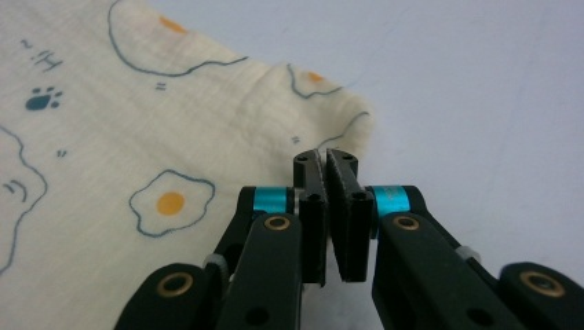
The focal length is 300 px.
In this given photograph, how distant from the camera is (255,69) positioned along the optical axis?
5.81 inches

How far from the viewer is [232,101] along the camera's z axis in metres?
0.138

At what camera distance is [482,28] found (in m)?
0.170

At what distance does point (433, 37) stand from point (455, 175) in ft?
0.278

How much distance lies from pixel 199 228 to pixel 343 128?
0.067m

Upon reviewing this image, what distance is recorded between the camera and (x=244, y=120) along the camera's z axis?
0.133 metres

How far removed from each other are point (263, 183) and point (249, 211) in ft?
0.079

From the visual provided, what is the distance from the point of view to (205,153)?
0.409 feet

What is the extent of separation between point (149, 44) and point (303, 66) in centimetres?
8.0

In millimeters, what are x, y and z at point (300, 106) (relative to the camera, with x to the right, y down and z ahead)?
(4, -25, 128)

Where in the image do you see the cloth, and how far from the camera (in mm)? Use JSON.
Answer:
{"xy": [171, 150], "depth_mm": 125}

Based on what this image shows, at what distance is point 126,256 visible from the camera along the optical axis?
104 mm

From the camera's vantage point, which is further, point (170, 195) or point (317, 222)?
point (170, 195)

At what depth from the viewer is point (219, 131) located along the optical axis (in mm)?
130

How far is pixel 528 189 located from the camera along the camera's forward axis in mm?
123

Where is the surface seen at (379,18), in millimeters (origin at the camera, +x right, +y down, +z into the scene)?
(50, -83, 170)

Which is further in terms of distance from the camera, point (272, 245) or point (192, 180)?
point (192, 180)
